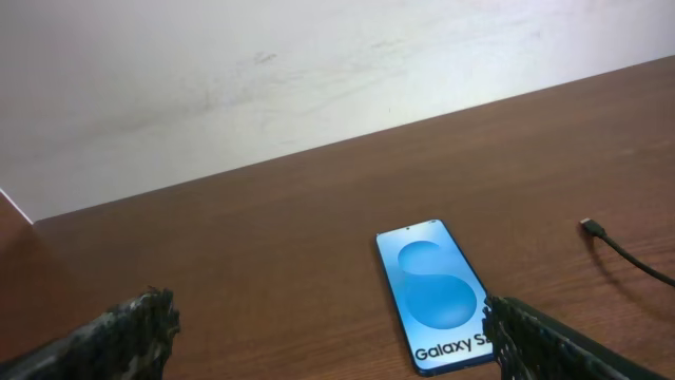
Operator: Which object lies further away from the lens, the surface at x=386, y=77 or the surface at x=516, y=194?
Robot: the surface at x=386, y=77
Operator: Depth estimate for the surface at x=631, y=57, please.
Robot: 61 centimetres
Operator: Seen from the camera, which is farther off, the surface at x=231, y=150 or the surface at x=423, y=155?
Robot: the surface at x=231, y=150
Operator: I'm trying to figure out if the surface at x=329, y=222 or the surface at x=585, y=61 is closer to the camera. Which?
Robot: the surface at x=329, y=222
